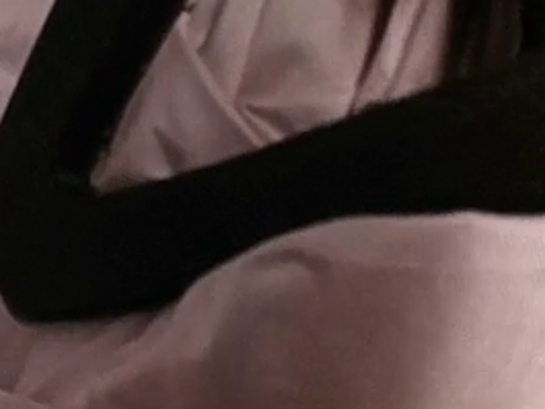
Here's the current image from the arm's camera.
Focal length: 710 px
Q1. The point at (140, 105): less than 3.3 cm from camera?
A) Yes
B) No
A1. B

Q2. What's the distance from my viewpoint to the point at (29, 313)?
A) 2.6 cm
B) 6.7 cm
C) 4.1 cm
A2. B

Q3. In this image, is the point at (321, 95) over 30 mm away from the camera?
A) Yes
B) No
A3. A

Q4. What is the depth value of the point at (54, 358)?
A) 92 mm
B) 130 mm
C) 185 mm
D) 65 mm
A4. D

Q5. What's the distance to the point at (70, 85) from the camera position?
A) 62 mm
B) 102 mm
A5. A

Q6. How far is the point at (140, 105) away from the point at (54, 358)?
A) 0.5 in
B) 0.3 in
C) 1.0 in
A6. C

